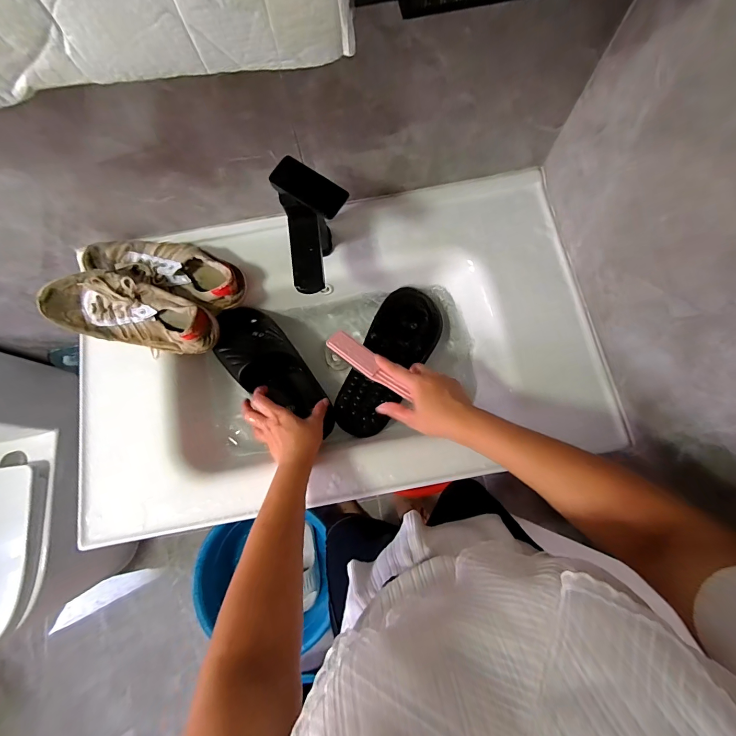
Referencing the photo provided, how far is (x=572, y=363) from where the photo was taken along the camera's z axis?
1.846 feet

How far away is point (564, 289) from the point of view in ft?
1.918

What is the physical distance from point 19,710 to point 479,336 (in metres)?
2.004

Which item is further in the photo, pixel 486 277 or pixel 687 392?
pixel 486 277

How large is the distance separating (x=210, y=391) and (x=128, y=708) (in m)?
1.342

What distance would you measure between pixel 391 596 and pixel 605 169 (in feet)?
1.917

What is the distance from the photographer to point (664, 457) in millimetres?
461

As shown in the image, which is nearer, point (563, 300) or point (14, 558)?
point (563, 300)

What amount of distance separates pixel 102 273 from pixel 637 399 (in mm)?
786

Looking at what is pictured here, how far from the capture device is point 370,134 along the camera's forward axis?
19.74 inches

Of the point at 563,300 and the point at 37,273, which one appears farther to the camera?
the point at 37,273

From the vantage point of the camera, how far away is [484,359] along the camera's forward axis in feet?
1.990

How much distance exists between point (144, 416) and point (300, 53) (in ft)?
1.699

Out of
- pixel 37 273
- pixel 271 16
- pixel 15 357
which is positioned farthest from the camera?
pixel 15 357

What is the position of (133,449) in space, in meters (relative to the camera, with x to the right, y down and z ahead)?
(-0.359, 0.124, 0.555)

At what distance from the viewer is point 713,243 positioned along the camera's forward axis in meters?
0.361

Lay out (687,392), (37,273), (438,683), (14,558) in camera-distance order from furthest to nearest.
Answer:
(14,558) → (37,273) → (687,392) → (438,683)

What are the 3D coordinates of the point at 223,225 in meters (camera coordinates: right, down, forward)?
(-0.245, -0.241, 0.615)

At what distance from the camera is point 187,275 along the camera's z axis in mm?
593

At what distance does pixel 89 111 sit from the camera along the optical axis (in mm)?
409

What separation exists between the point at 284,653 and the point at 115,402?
17.55 inches

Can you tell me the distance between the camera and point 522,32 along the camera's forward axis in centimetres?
41.2

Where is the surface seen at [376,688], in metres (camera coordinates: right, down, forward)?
(0.005, 0.188, 0.213)
